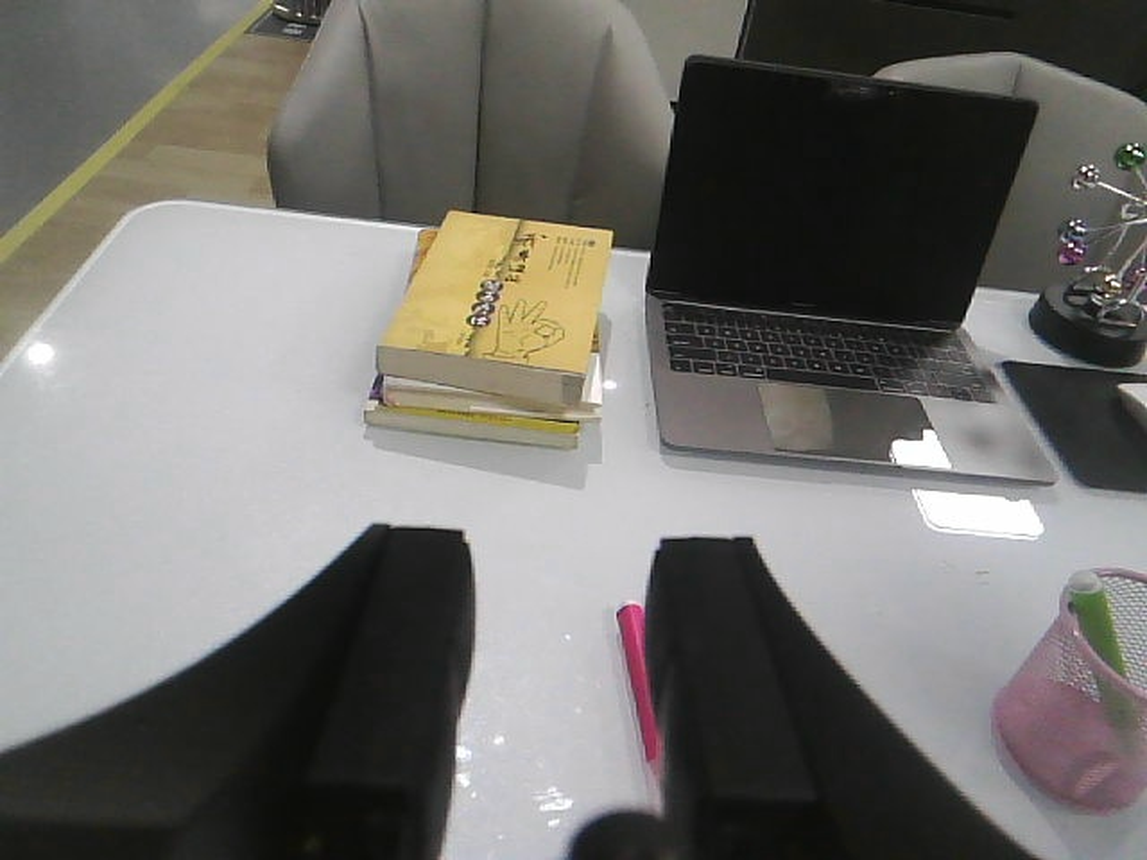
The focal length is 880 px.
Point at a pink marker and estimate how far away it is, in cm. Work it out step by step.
Pixel: (631, 617)
Opposite edges: (628, 602), (648, 761)
Size in the image = sqrt((648 - 628)^2 + (761 - 602)^2) = 160 px
Real size ≈ 8.8 cm
Distance from the camera = focal length * real size / size in the image = 880 * 8.8 / 160 = 48.4 cm
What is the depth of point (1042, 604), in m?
0.577
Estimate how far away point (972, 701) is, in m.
0.510
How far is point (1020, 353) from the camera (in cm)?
82.1
